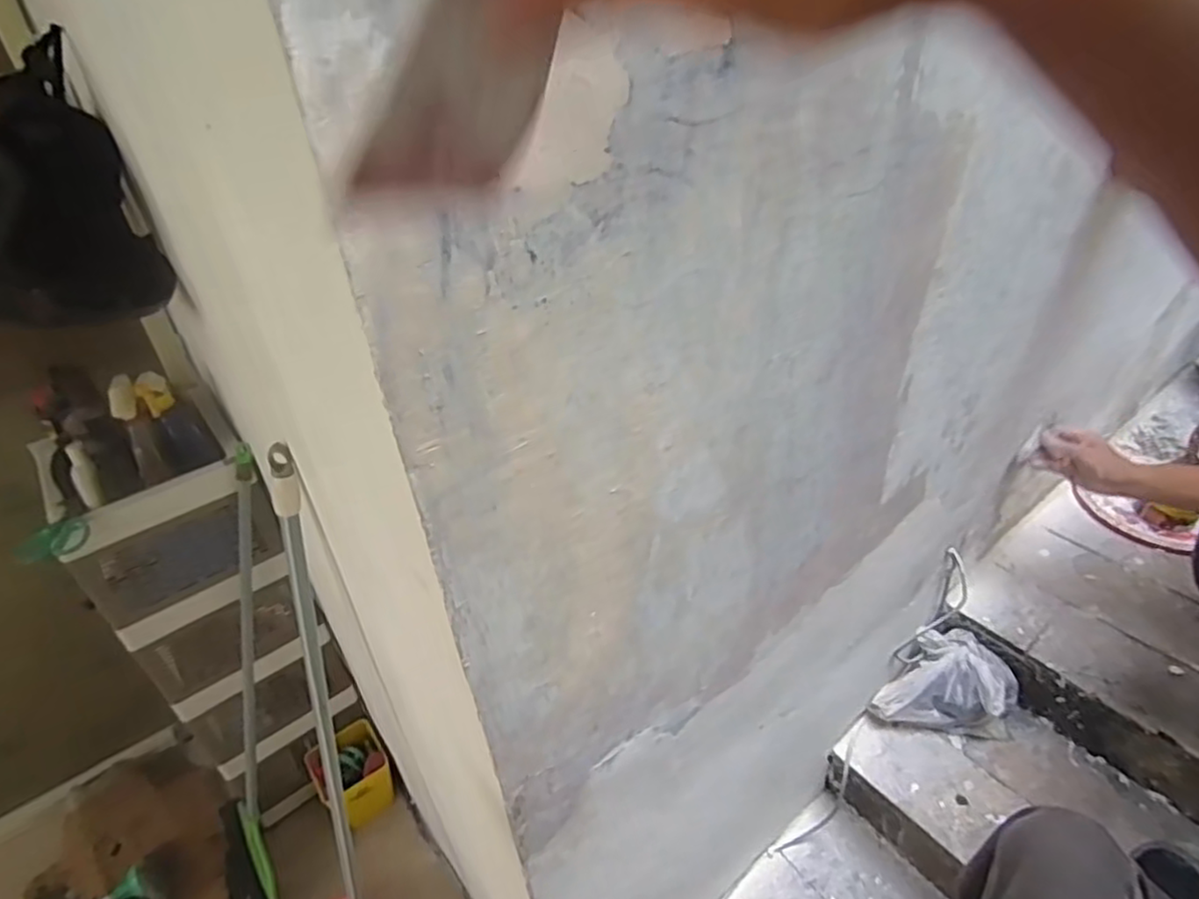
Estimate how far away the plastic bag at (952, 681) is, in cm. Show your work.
Edges: (871, 700), (1017, 700)
True size: about 24.1 cm
Size in pixels = 1017 - 871 = 146 px
Focal length: about 660 px
Depth = focal length * true size / size in pixels = 660 * 24.1 / 146 = 108.9 cm
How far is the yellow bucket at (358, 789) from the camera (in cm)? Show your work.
Edges: (335, 732), (382, 813)
True size: about 20.8 cm
Size in pixels = sqrt((382 - 335)^2 + (813 - 732)^2) = 94 px
Depth = focal length * true size / size in pixels = 660 * 20.8 / 94 = 146.0 cm
